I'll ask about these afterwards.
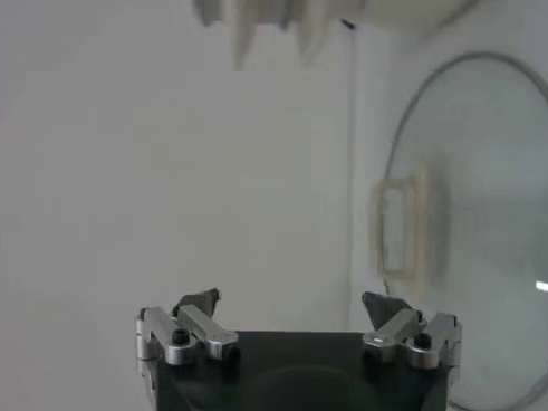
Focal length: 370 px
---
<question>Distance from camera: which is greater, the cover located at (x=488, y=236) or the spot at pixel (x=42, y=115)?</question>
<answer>the spot at pixel (x=42, y=115)</answer>
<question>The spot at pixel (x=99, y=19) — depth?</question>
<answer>Maybe 59.2 cm.</answer>
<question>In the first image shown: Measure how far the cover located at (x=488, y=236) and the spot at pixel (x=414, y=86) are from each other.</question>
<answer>Estimated: 18.8 cm.</answer>
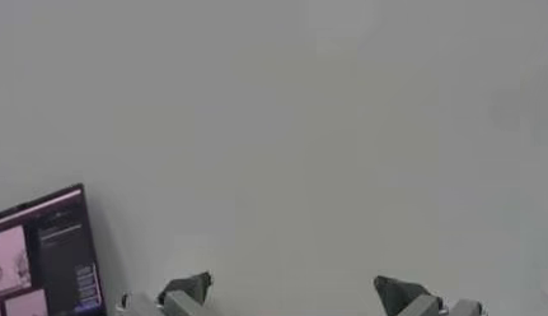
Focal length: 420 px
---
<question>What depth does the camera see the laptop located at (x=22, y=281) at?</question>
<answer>It's about 76.7 cm away.</answer>
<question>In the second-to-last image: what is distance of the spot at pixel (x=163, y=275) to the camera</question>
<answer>61.0 cm, roughly.</answer>
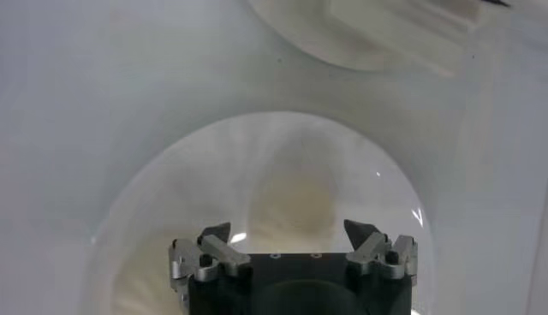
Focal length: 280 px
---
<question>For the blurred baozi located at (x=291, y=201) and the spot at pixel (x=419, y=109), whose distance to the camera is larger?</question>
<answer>The spot at pixel (x=419, y=109), I'd say.</answer>
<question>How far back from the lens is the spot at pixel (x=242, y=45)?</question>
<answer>Estimated at 25.0 cm.</answer>
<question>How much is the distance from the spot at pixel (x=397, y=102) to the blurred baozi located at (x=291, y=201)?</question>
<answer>approx 15.2 cm</answer>
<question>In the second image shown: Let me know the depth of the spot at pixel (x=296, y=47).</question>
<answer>It's about 69.1 cm away.</answer>
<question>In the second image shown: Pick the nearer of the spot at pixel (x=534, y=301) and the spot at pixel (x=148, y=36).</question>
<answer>the spot at pixel (x=534, y=301)</answer>
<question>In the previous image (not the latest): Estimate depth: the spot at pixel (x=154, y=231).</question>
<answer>Its depth is about 75.3 cm.</answer>
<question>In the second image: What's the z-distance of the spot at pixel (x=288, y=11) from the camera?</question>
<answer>Roughly 69.4 cm from the viewpoint.</answer>
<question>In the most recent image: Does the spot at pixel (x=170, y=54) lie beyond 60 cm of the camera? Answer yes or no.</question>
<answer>No</answer>
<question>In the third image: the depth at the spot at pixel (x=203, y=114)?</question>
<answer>That's 24.3 cm.</answer>
